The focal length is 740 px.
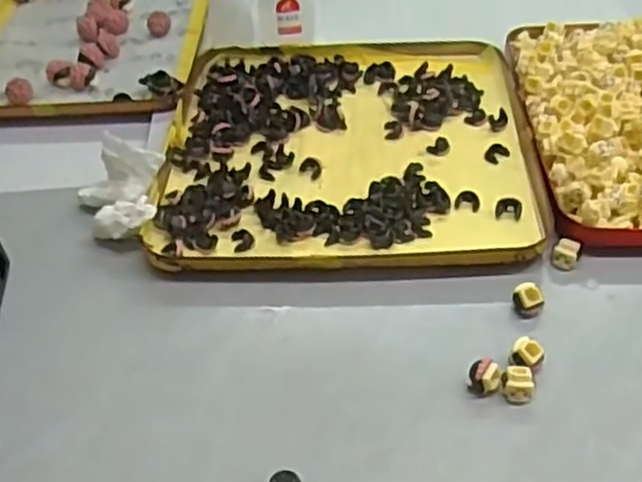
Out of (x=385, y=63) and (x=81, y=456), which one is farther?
(x=385, y=63)

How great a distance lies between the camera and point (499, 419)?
352 mm

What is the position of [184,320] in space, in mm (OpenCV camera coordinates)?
(-74, 44, 407)

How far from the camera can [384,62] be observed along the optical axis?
57.9 centimetres

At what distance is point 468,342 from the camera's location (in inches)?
15.23

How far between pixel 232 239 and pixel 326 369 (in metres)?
0.11

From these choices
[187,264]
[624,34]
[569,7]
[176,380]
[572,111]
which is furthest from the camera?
[569,7]

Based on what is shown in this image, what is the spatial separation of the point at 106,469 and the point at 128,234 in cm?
14.4

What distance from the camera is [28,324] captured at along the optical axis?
40.7 cm

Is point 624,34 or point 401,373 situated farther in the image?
point 624,34

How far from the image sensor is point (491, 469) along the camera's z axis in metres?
0.33

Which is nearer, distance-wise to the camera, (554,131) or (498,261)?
(498,261)

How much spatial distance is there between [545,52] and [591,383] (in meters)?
0.28

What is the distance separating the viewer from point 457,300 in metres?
0.41

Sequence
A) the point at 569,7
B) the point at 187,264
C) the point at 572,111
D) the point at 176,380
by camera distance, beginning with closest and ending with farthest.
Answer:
the point at 176,380
the point at 187,264
the point at 572,111
the point at 569,7

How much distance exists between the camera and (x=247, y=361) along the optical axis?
0.39 metres

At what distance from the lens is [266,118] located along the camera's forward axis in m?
0.53

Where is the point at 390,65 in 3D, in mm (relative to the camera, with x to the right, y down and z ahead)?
(55, -138, 576)

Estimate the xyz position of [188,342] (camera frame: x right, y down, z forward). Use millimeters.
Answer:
(-70, 54, 396)

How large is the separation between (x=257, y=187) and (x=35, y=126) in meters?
0.20

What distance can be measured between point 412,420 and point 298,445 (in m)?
0.06

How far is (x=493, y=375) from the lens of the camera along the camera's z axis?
35.6 cm

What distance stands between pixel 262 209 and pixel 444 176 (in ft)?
0.40
